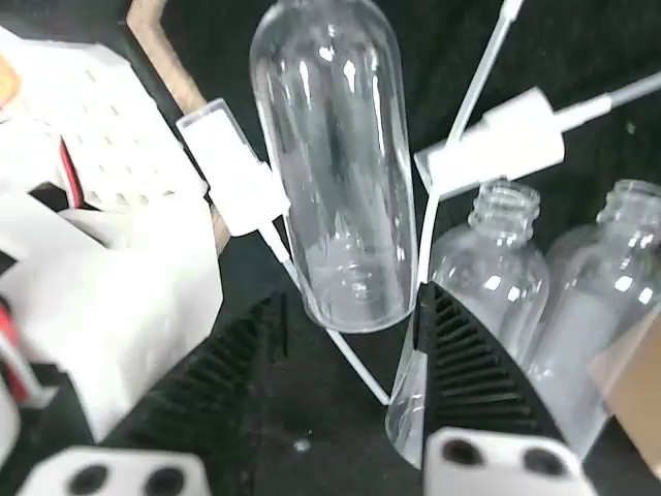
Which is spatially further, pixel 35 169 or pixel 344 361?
pixel 344 361

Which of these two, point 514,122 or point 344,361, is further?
point 344,361

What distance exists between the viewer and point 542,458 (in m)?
0.08

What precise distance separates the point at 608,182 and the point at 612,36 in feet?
0.16

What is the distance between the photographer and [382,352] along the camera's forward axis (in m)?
0.20

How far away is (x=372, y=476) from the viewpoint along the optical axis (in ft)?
0.81

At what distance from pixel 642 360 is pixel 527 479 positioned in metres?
0.13

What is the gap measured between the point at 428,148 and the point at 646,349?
11.1cm

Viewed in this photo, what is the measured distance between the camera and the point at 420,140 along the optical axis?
0.16 meters

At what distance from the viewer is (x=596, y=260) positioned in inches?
6.77

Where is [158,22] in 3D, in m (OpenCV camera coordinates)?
(-0.051, -0.068, 0.146)

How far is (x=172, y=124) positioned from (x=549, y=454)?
14.3 cm

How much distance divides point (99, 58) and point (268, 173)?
0.06 meters

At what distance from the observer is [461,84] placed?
151mm

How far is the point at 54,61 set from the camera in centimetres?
14.9

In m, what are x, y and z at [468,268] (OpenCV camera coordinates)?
(0.054, 0.010, 0.178)

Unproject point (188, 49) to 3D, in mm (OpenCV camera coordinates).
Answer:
(-43, -61, 149)

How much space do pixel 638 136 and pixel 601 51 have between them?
0.03 metres

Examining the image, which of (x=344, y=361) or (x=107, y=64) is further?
(x=344, y=361)

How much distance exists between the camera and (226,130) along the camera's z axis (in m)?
0.15

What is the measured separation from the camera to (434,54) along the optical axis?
0.483 feet
